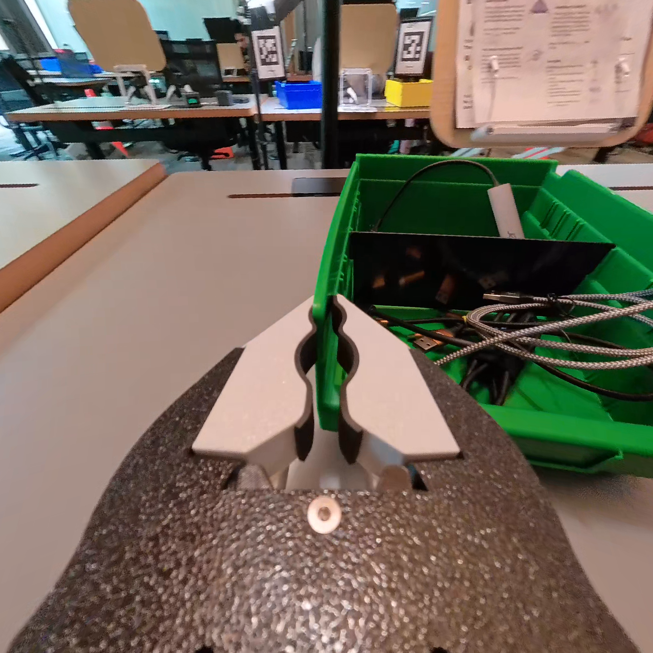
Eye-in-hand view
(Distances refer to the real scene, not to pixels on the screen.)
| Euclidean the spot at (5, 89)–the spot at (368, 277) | 4.60 meters. |
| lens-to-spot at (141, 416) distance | 0.19 meters. |
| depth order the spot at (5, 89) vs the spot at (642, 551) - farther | The spot at (5, 89). |
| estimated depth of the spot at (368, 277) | 0.24 meters. |
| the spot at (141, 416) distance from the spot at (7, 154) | 5.57 meters. |
